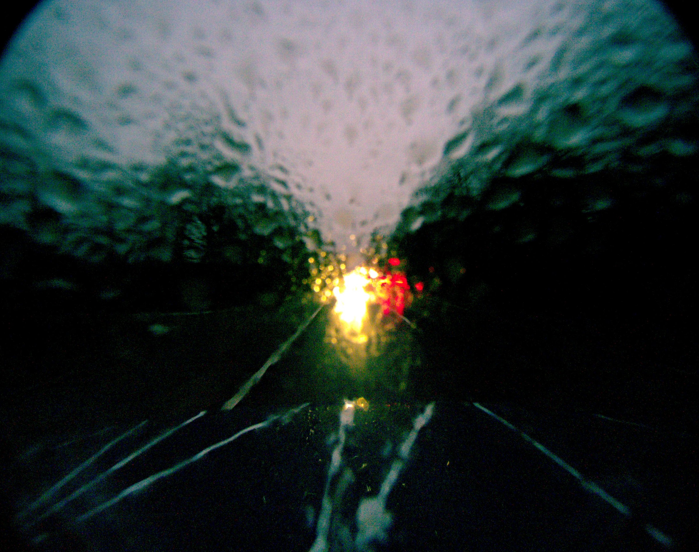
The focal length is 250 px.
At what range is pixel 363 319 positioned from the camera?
361 inches

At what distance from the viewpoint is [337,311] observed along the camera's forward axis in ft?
39.0

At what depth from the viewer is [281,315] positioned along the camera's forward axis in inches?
451

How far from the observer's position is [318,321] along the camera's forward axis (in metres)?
9.29

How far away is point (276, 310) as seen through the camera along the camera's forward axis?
13670 millimetres

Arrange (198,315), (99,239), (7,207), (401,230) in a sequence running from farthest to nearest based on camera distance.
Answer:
(401,230), (99,239), (198,315), (7,207)

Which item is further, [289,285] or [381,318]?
[289,285]

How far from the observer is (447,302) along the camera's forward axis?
577 inches

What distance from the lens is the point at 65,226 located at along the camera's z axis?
34.4 m

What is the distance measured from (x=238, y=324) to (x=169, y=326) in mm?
3801

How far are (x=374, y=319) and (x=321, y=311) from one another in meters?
3.71

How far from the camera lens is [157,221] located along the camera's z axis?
17.2 metres

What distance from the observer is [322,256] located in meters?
76.7

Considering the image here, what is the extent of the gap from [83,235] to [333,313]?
31.3 meters

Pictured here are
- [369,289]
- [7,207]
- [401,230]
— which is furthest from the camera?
[401,230]

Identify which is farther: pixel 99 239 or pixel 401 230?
pixel 401 230

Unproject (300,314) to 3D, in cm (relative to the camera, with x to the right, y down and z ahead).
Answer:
(-239, 166, 1153)

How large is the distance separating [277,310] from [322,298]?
20.7 feet

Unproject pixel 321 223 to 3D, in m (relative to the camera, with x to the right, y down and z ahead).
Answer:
(-6.72, -12.39, 55.15)

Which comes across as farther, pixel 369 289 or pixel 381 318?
pixel 369 289

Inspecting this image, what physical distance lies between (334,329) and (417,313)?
4.23m

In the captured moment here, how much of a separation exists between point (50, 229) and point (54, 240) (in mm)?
2413

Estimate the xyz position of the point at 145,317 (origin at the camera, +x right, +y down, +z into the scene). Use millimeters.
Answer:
(-13437, 2563, 16055)
